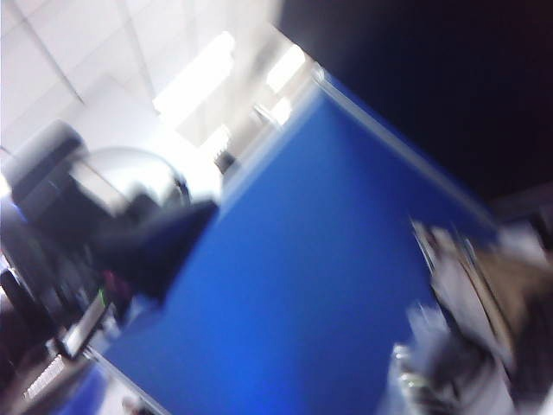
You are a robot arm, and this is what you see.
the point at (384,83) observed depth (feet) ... 1.4
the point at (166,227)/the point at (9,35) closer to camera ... point at (166,227)
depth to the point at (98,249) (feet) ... 0.9
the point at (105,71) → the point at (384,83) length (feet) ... 6.4
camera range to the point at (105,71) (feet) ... 6.6
